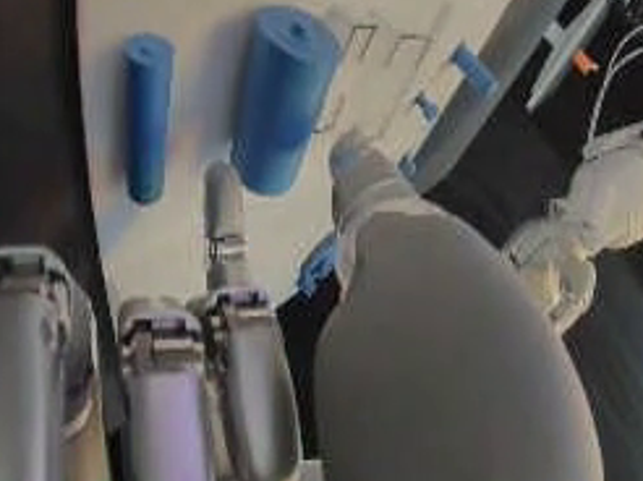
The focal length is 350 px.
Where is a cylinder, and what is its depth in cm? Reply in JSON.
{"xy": [291, 61], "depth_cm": 10.9}
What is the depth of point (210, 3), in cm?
10.3
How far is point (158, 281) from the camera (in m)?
0.193
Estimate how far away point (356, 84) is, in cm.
17.6
